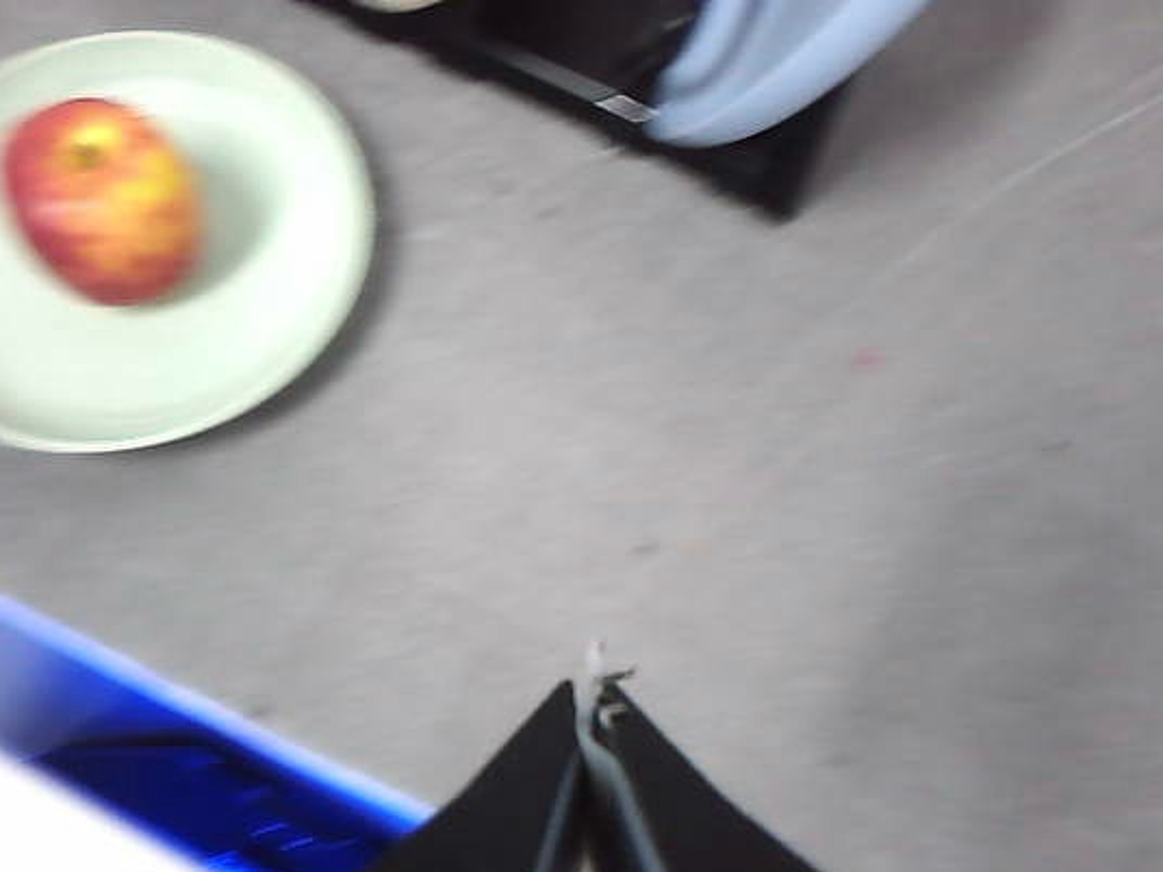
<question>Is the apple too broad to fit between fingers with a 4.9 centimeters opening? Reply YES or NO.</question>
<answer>YES.</answer>
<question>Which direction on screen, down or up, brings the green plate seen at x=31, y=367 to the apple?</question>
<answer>Up.</answer>
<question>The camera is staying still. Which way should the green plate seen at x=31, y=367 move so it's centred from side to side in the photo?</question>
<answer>Right.</answer>
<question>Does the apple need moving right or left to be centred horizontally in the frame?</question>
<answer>Right.</answer>
